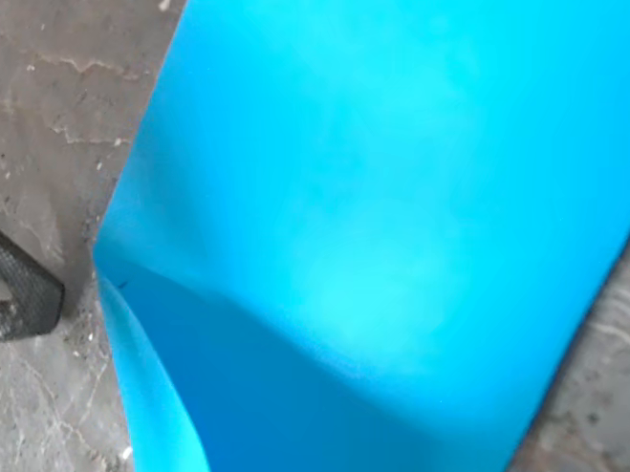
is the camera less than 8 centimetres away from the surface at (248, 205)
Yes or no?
No.
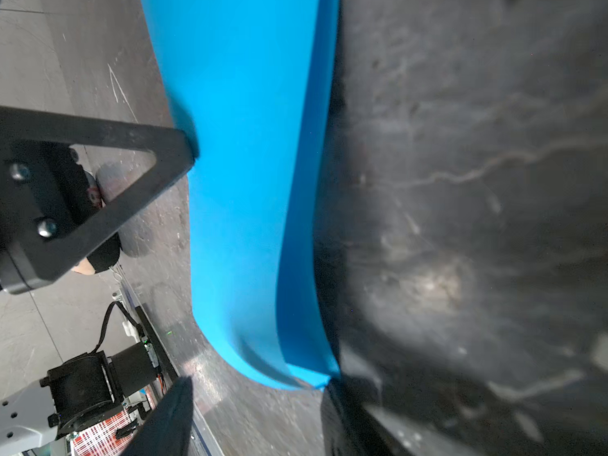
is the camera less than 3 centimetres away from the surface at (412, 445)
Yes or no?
No.
